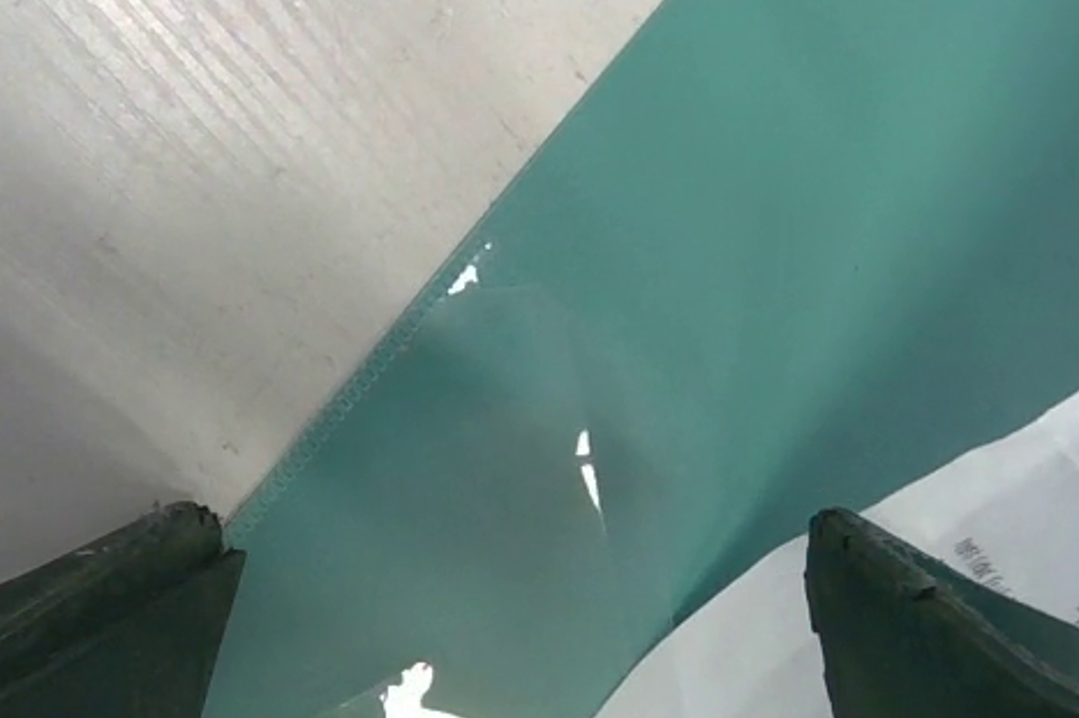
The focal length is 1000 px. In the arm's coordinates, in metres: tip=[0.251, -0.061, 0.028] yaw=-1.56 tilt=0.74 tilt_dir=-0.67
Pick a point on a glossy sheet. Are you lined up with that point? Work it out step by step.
Glossy sheet: pixel (869, 208)
Going straight down, the gripper lands at: (443, 471)
Offset right in the picture ≈ 0.092 m
Offset up in the picture ≈ 0.039 m
Picture right, in the arm's axes = (cos(yaw), sin(yaw)) = (cos(-1.56), sin(-1.56)) = (0.011, -1.000)
Picture up, in the arm's axes = (-sin(yaw), cos(yaw)) = (1.000, 0.011)
Move = offset right × picture right + offset up × picture up = 0.092 × (0.011, -1.000) + 0.039 × (1.000, 0.011) = (0.040, -0.092) m
New position = tip + move = (0.251, -0.061) + (0.040, -0.092) = (0.291, -0.153) m
Length of the move = √(0.040² + (-0.092)²) = 0.100 m
Lined up (within 0.02 m)? 0.100 ≥ 0.02, so no
